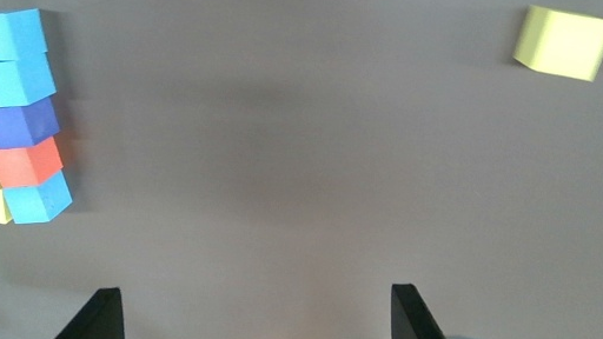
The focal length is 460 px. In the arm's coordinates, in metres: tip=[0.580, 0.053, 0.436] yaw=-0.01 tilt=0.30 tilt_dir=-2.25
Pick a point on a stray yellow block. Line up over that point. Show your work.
Stray yellow block: pixel (563, 44)
Spot straight below the gripper: (341, 56)
Gap right in the image ~ 0.231 m
Gap up in the image ~ 0.031 m
Image right, in the arm's axes = (cos(yaw), sin(yaw)) = (cos(-0.01), sin(-0.01)) = (1.000, -0.010)
Image up, in the arm's axes = (-sin(yaw), cos(yaw)) = (0.010, 1.000)
Move = gap right * image right + gap up * image up = 0.231 * (1.000, -0.010) + 0.031 * (0.010, 1.000) = (0.231, 0.029) m
New position = tip + move = (0.580, 0.053) + (0.231, 0.029) = (0.811, 0.082) m
Distance to move = sqrt(0.231**2 + 0.029**2) = 0.233 m
Lined up before the move (within 0.02 m)? 0.233 >= 0.02, so no
